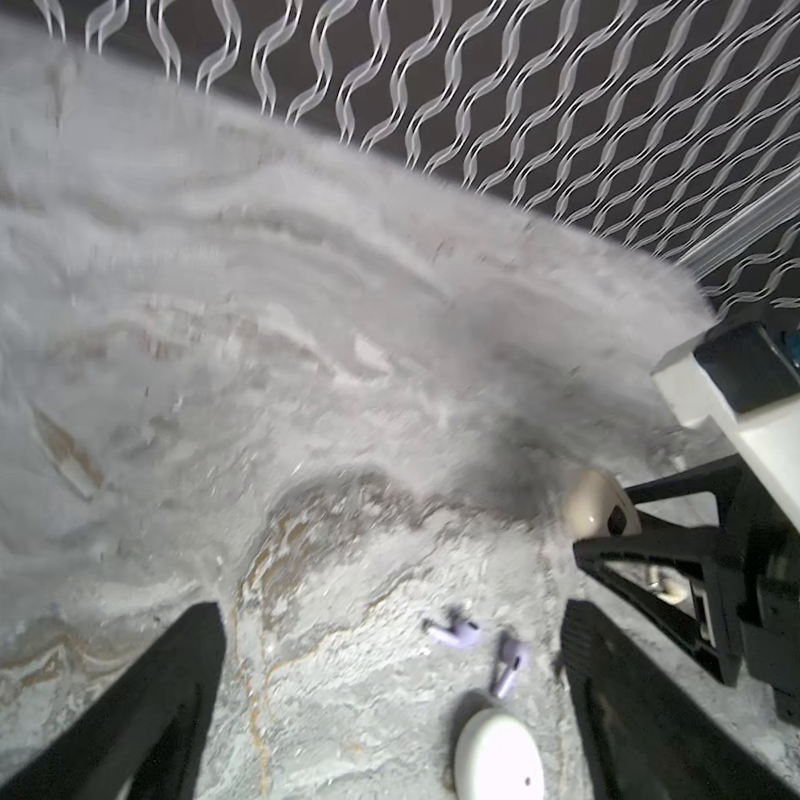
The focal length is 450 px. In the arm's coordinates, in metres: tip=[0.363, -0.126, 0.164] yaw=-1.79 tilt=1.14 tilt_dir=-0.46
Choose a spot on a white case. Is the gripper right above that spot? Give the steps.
White case: pixel (499, 759)
Where the gripper would land: (237, 677)
Gap right in the image ≈ 0.133 m
Gap up in the image ≈ -0.031 m
Image right, in the arm's axes = (cos(yaw), sin(yaw)) = (cos(-1.79), sin(-1.79)) = (-0.217, -0.976)
Image up, in the arm's axes = (-sin(yaw), cos(yaw)) = (0.976, -0.217)
Move = gap right × image right + gap up × image up = 0.133 × (-0.217, -0.976) + (-0.031) × (0.976, -0.217) = (-0.059, -0.123) m
New position = tip + move = (0.363, -0.126) + (-0.059, -0.123) = (0.304, -0.249) m
Distance to move = √((-0.059)² + (-0.123)²) = 0.136 m
Lined up (within 0.02 m)? 0.136 ≥ 0.02, so no
